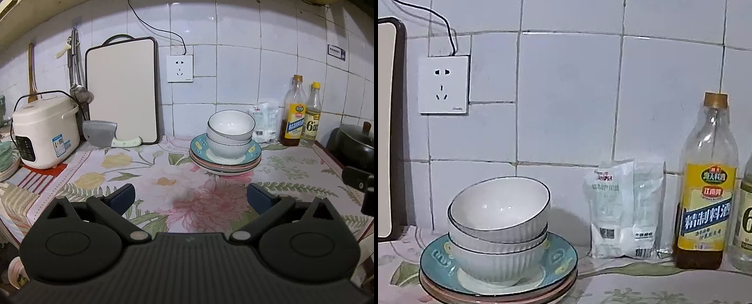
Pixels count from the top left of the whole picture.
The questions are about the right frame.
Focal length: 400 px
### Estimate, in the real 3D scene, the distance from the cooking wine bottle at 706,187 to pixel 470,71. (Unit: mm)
roughly 396 millimetres

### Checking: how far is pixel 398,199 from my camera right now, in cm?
Roughly 68.0 centimetres.

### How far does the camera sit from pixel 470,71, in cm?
Maybe 62.2 centimetres.

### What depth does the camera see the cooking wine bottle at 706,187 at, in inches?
Somewhere near 21.5 inches.

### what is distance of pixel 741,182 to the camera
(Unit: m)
Its depth is about 0.567 metres.

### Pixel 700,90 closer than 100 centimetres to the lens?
yes

